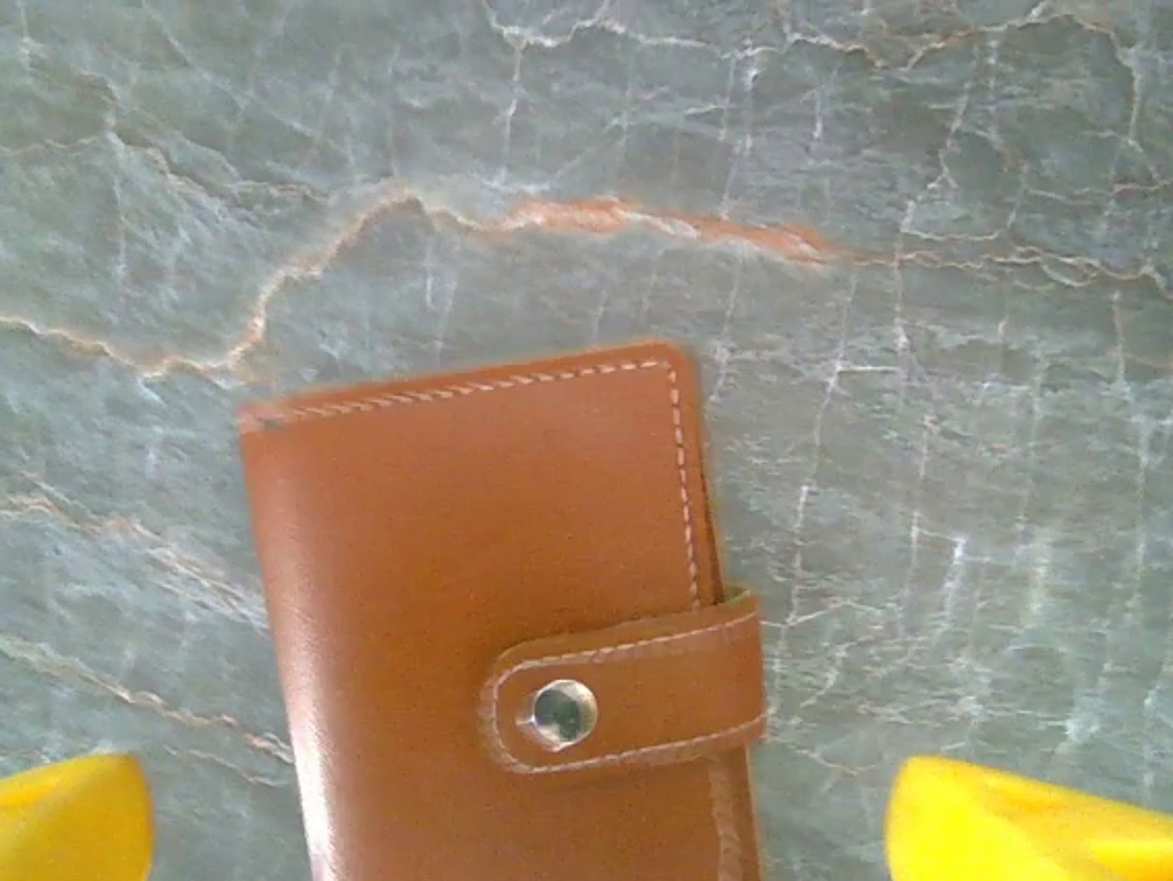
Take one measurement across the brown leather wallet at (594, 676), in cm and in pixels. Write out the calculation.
Real size ≈ 7.4 cm
Endpoints: (290, 722), (760, 652)
Size in the image = √((760 − 290)² + (722 − 652)²) = 475 px
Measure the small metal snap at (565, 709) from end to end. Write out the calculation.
Real size ≈ 1.1 cm
Endpoints: (537, 738), (588, 687)
Size in the image = √((588 − 537)² + (738 − 687)²) = 72 px
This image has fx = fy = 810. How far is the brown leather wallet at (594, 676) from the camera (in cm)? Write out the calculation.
Distance = focal length × real size ÷ size in the image = 810 × 7.4 ÷ 475 = 12.6 cm
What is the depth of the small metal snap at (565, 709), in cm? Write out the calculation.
Distance = focal length × real size ÷ size in the image = 810 × 1.1 ÷ 72 = 12.4 cm
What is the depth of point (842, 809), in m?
0.14
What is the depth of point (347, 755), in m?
0.13
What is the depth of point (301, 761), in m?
0.13
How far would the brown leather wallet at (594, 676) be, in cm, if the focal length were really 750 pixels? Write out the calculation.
Distance = focal length × real size ÷ size in the image = 750 × 7.4 ÷ 475 = 11.7 cm
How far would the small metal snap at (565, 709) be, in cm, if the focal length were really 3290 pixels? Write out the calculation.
Distance = focal length × real size ÷ size in the image = 3290 × 1.1 ÷ 72 = 50.3 cm
